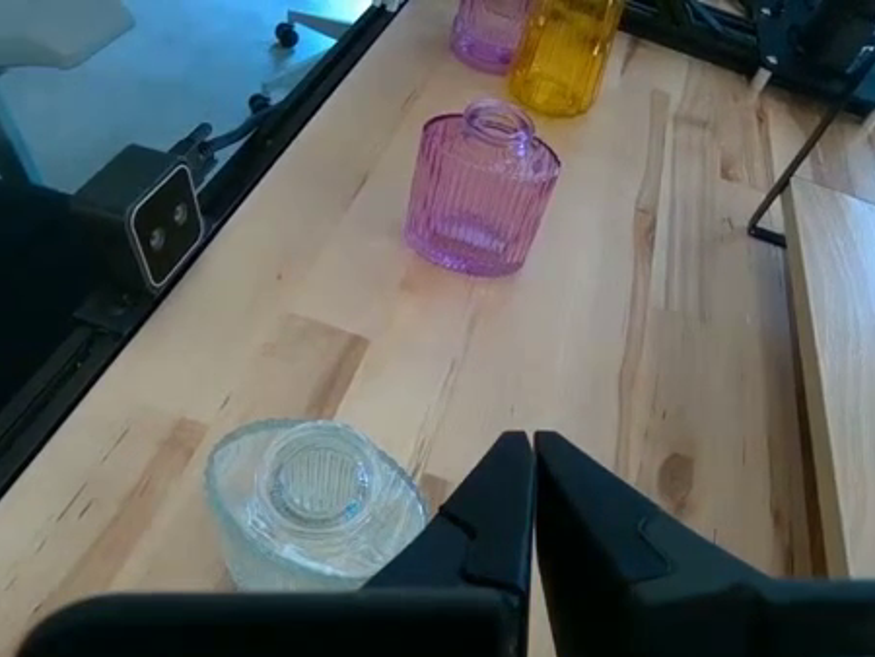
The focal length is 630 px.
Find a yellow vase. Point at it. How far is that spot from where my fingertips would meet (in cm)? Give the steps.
Where the fingertips would meet: at (535, 458), depth ~ 10.9 cm
Yellow vase: at (576, 30), depth ~ 42.5 cm
Forward = object depth - fingertip depth = 42.5 - 10.9 = 31.6 cm
Right of the fingertips ~ 5.9 cm
Down from the fingertips ~ -23.5 cm
Distance = sqrt(forward**2 + right**2 + down**2) = sqrt(31.6**2 + 5.9**2 + (-23.5)**2) = 39.8 cm
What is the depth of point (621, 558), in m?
0.06
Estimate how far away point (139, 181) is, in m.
0.26
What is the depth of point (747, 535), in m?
0.28
